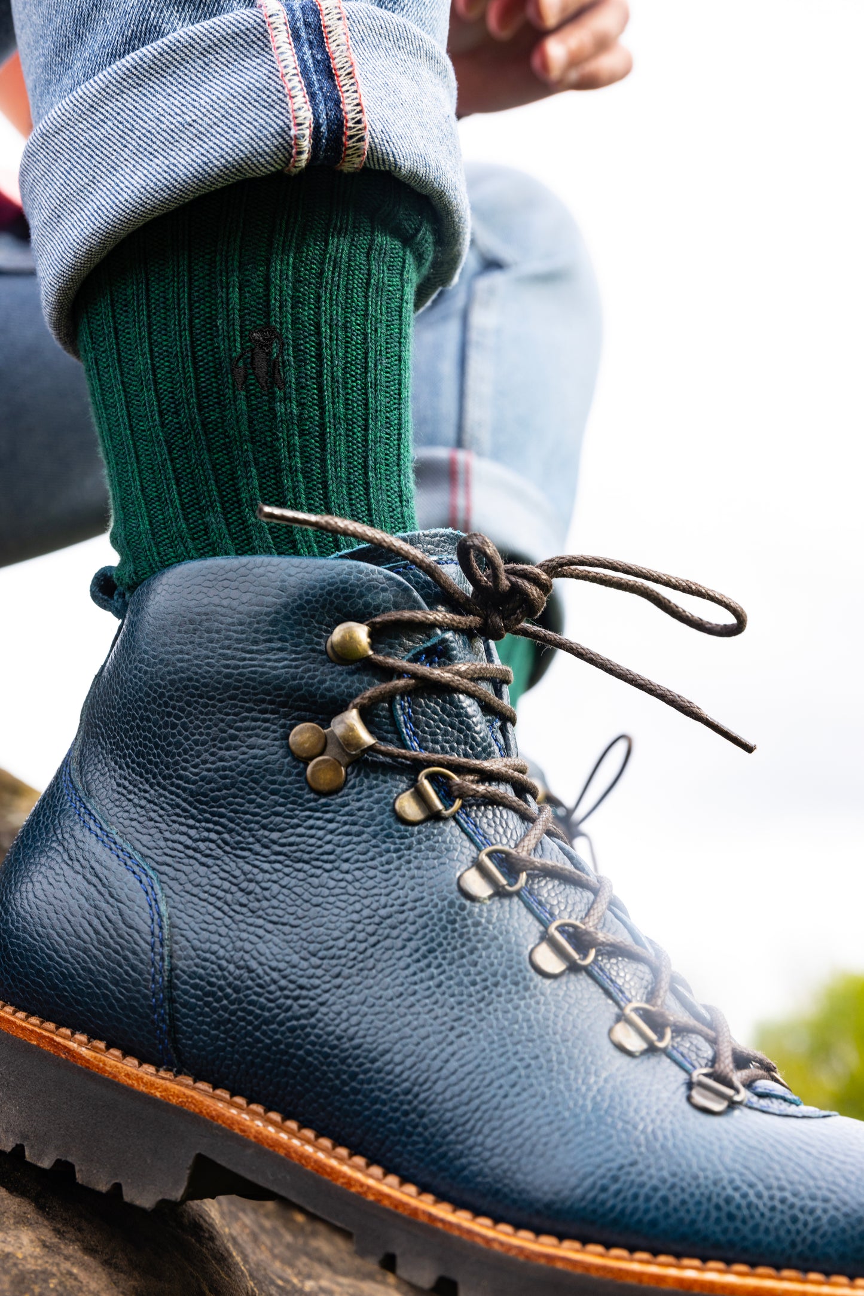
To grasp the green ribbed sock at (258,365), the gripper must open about 10 centimeters.
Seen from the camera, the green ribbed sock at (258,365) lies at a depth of 39 centimeters.
